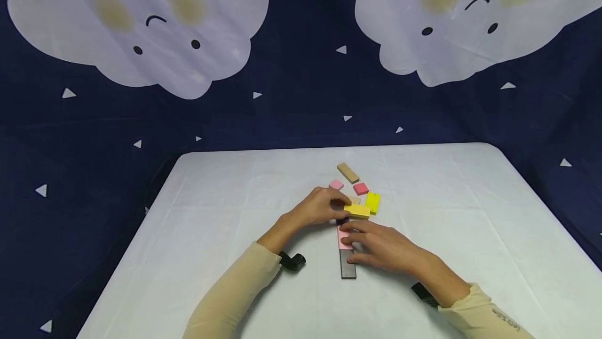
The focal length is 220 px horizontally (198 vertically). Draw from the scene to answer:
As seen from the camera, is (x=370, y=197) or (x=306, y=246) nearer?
(x=306, y=246)

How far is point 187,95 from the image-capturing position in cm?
57.2

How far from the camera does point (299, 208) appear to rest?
476 millimetres

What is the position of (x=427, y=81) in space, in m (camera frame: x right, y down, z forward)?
(0.303, -0.233, 0.524)

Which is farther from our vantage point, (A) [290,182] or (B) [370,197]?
(A) [290,182]

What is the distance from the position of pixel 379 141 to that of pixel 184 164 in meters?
0.631

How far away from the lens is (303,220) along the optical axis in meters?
0.460

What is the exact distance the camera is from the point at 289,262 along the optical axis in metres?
0.444

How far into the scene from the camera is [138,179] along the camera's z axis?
0.647 meters

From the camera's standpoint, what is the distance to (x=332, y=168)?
2.132ft

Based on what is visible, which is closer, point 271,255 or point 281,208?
point 271,255

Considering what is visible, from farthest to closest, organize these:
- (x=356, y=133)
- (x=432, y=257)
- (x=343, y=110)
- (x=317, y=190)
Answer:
(x=356, y=133) > (x=343, y=110) > (x=317, y=190) > (x=432, y=257)

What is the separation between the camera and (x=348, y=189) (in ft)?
1.955

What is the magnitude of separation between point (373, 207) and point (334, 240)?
134 mm

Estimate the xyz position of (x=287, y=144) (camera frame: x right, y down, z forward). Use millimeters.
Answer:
(-41, -92, 724)

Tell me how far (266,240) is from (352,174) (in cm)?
31.4

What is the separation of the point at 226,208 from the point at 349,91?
46.9cm

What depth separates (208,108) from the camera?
615 mm

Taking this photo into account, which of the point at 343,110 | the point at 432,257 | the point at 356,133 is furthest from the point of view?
the point at 356,133

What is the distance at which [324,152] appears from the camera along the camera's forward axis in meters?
0.709

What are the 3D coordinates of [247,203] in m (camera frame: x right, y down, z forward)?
(-0.141, 0.101, 0.599)

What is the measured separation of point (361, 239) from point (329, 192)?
122mm

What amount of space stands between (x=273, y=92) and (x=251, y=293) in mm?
491
